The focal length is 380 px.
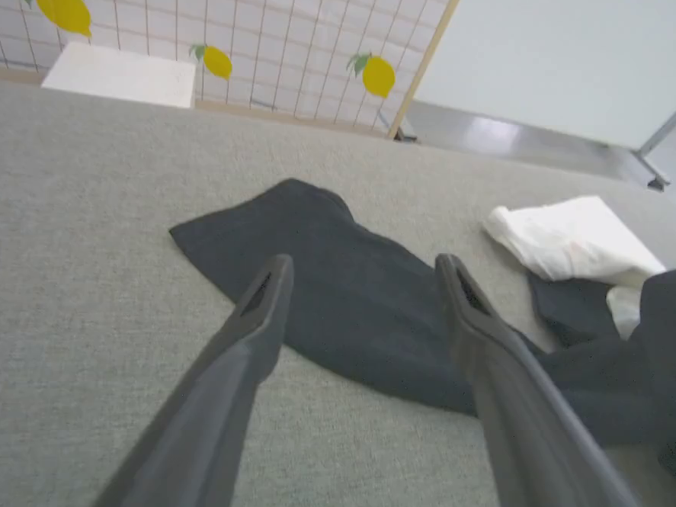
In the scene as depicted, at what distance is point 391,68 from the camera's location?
0.787 meters

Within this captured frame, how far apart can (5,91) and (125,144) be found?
0.335ft

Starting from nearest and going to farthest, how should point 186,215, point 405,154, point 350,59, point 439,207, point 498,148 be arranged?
point 186,215, point 439,207, point 405,154, point 350,59, point 498,148

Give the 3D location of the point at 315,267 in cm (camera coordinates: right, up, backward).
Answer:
(-1.3, -0.8, -22.4)

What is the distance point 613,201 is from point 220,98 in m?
0.729

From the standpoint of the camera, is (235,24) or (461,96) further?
(461,96)

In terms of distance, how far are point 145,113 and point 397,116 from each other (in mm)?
705

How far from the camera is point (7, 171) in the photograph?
0.211 metres

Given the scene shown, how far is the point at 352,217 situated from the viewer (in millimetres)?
259

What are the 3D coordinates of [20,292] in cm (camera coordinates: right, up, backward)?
(-14.3, -1.8, -16.9)

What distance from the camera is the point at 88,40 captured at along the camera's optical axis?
657mm

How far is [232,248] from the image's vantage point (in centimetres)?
21.6

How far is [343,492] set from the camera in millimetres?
158

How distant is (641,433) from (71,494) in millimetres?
276

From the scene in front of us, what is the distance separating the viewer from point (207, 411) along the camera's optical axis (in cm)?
6.9

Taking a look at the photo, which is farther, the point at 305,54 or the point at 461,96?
the point at 461,96

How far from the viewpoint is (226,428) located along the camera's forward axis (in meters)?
0.070

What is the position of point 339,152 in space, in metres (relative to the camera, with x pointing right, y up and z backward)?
(0.001, 0.087, -0.318)

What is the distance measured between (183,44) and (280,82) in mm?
193

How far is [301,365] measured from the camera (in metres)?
0.185

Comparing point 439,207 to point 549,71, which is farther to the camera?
point 549,71

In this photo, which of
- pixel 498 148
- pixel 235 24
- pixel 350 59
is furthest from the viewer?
pixel 498 148

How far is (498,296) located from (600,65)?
4.037 feet
